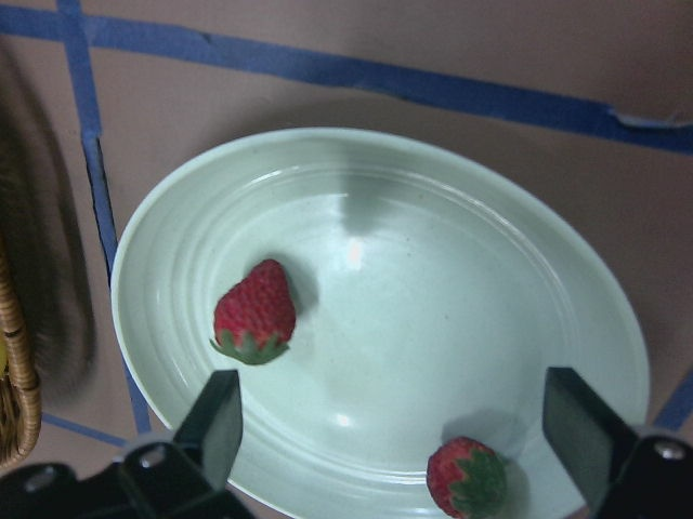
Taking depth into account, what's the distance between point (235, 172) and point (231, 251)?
Around 41 millimeters, point to point.
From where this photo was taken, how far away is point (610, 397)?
It's about 171 millimeters away.
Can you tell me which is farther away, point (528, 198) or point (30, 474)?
Point (528, 198) is further away.
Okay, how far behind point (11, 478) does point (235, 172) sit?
I'd say 70 millimeters.
